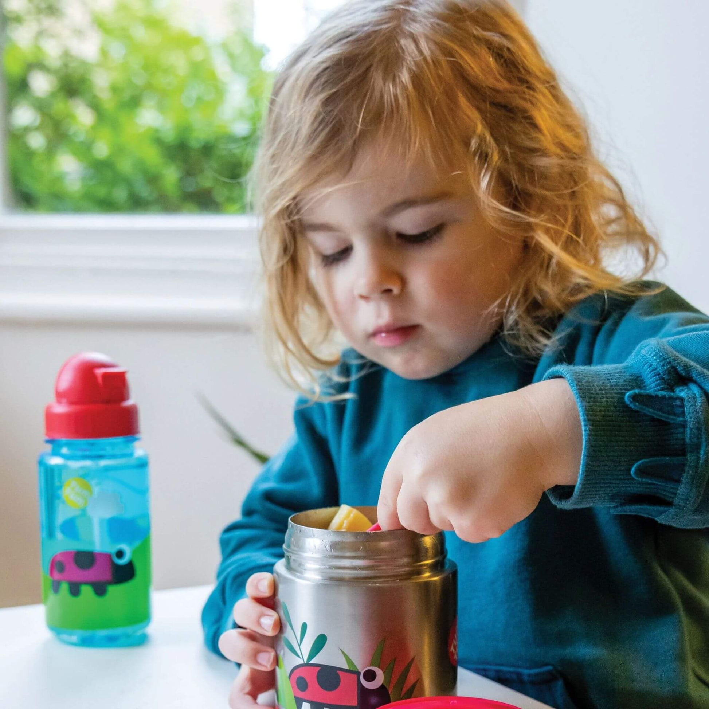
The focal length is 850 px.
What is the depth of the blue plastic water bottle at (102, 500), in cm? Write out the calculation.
Opposite edges: (94, 353), (94, 647)
Physical size ≈ 24.3 cm
Size in the image = 647 - 353 = 294 px
Distance from the camera = focal length * physical size / size in the image = 850 * 24.3 / 294 = 70.3 cm
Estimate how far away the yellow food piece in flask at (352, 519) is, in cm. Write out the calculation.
Opposite edges: (330, 523), (372, 524)
Physical size ≈ 2.7 cm
Size in the image = sqrt((372 - 330)^2 + (524 - 523)^2) = 42 px
Distance from the camera = focal length * physical size / size in the image = 850 * 2.7 / 42 = 54.6 cm
